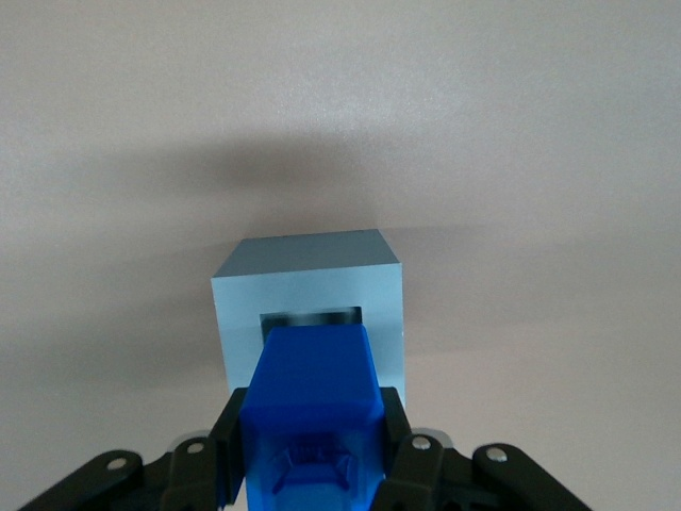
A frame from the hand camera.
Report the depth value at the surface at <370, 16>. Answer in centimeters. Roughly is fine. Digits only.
24
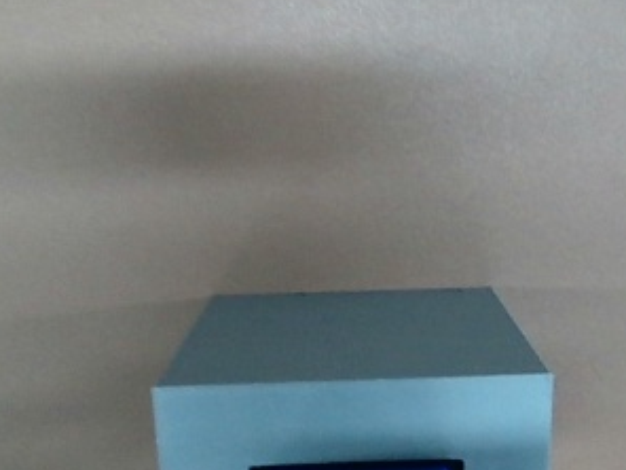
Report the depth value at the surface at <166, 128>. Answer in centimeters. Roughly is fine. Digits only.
26
